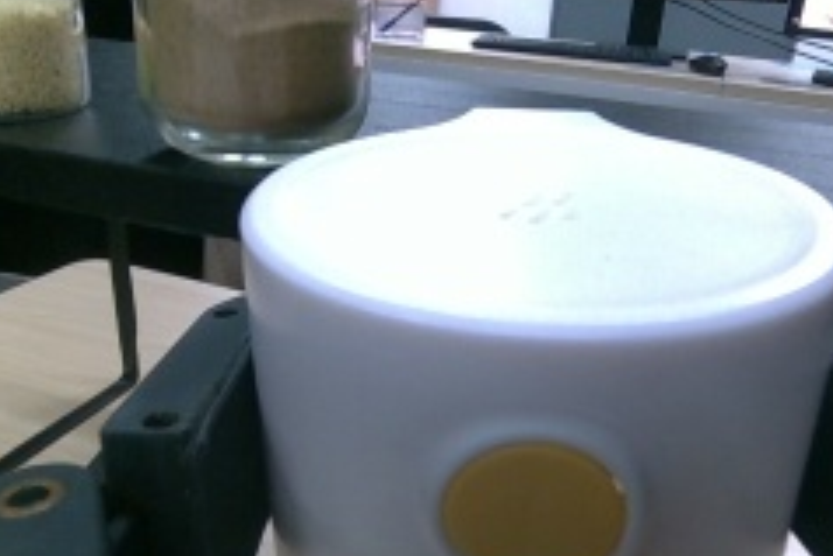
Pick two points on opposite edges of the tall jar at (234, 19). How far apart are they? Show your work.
True size ≈ 5.4 cm
Opposite edges: (138, 19), (369, 19)
Size in pixels = 369 - 138 = 231 px
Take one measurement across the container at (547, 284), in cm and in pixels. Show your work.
True size ≈ 5.2 cm
Opposite edges: (264, 412), (813, 412)
Size in pixels = 813 - 264 = 549 px
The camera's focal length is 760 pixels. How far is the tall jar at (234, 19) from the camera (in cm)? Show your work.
Depth = focal length · true size / size in pixels = 760 · 5.4 / 231 = 17.8 cm
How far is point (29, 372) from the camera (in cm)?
50.0
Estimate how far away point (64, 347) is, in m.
0.535
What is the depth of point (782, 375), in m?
0.064
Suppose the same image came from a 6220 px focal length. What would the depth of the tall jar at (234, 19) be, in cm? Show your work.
Depth = focal length · true size / size in pixels = 6220 · 5.4 / 231 = 145.4 cm
